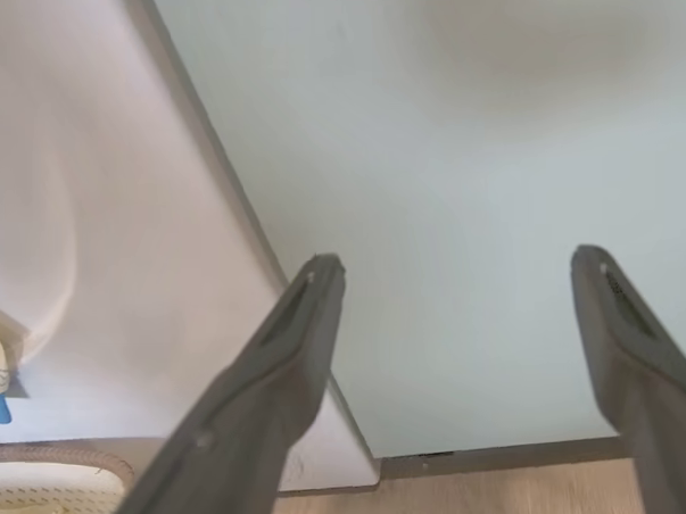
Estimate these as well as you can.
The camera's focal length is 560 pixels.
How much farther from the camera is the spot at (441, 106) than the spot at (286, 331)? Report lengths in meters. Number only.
0.161
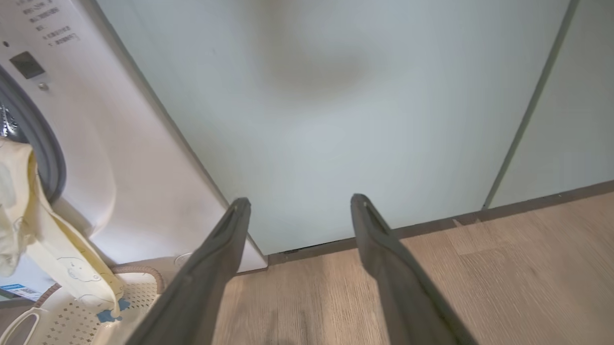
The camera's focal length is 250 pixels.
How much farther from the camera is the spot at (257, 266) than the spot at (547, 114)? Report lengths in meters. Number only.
0.195
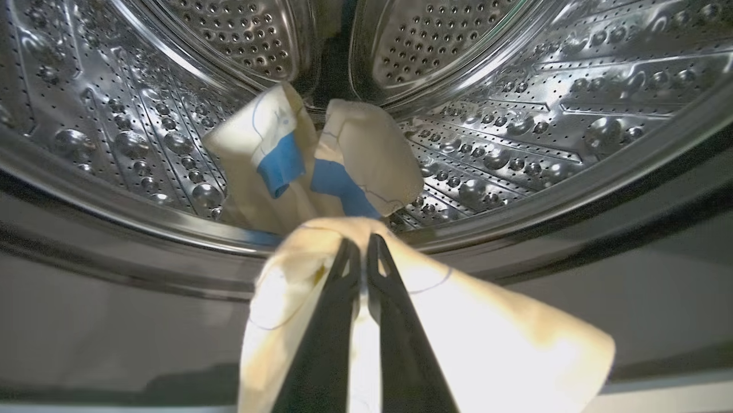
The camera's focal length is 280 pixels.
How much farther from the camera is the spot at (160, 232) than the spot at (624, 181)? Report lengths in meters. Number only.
0.046
